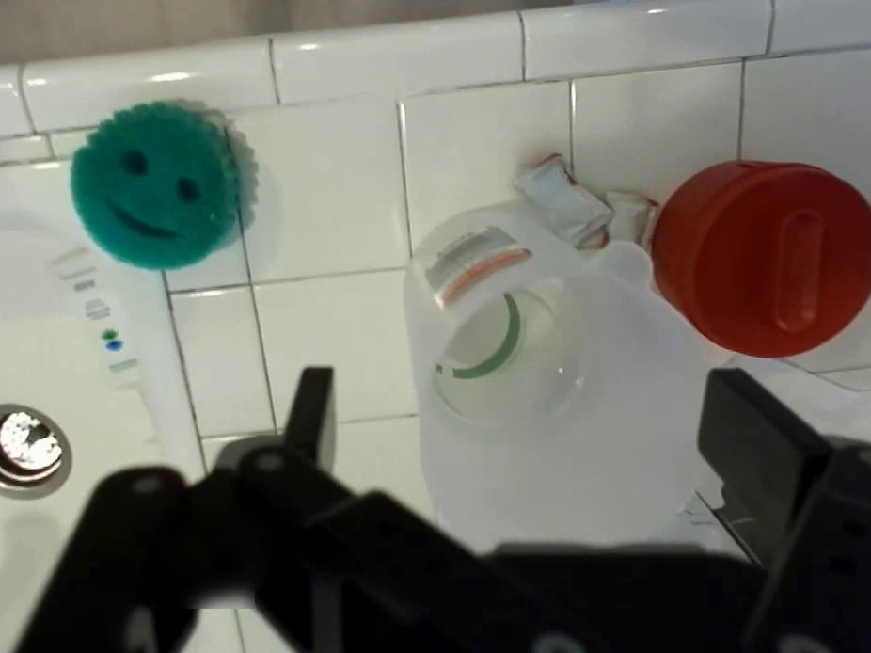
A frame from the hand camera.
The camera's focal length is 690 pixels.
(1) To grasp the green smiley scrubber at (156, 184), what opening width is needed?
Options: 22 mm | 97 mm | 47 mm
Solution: 97 mm
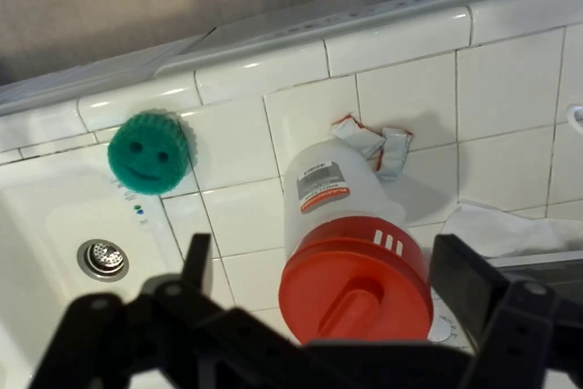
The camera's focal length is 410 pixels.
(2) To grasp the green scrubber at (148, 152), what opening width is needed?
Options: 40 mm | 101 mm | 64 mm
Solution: 101 mm
